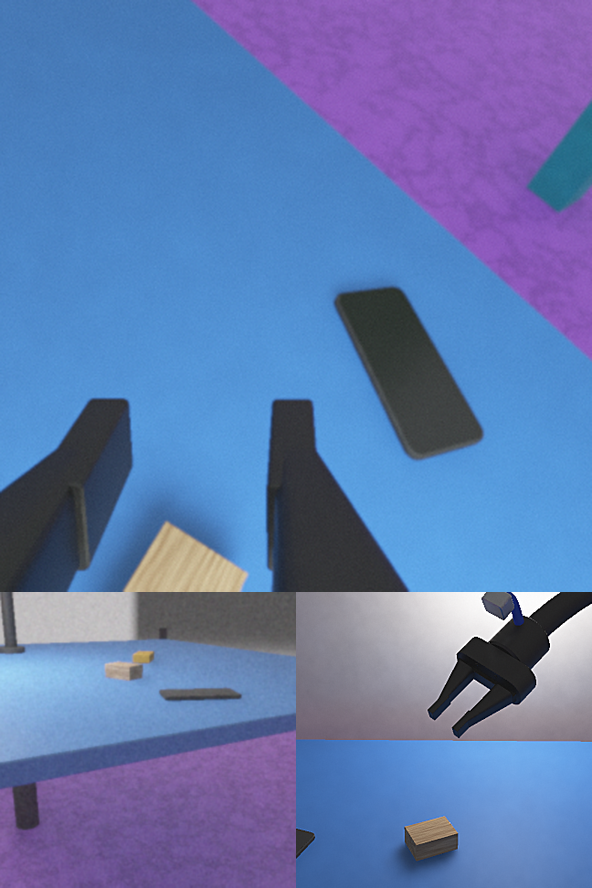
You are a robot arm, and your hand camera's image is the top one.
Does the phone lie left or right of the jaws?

Right

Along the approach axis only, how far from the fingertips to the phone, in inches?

Approx. 11.1 inches

